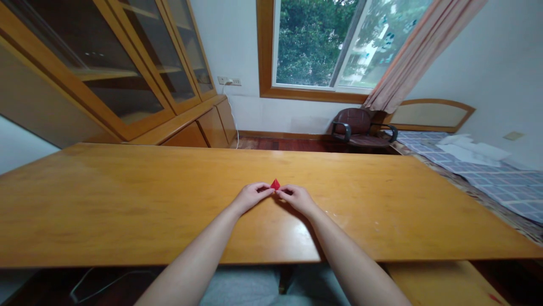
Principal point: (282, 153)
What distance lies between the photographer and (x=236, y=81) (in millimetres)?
1431

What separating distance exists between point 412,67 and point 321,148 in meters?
1.38

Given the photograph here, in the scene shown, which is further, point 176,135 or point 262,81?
point 262,81

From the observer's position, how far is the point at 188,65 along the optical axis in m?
0.98

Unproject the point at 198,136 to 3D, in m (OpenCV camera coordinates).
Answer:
(-0.643, -0.169, 1.011)

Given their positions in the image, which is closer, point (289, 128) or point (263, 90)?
point (263, 90)

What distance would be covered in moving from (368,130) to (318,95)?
856 mm

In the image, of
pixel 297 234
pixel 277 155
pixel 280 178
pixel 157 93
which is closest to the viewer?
pixel 297 234

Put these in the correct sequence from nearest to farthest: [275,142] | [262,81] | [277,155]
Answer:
[277,155], [262,81], [275,142]

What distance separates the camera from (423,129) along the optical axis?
1.76 metres

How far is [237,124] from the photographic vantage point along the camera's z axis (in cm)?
182.3

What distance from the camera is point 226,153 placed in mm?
601

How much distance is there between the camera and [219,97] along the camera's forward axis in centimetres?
141.9

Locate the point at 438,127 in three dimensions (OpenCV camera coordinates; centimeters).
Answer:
(203.6, -43.4, 172.9)

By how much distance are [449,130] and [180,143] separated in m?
3.08

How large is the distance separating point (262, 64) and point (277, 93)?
0.36m

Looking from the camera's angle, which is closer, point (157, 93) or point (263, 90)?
point (157, 93)

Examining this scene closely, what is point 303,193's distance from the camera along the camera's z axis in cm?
38.5

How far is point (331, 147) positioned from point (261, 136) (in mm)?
1072

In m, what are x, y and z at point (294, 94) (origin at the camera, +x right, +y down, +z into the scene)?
(0.144, -0.908, 1.554)

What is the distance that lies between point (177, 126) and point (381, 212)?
114.3cm

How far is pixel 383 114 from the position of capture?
161.3 cm

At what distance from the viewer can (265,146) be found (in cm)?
187.5
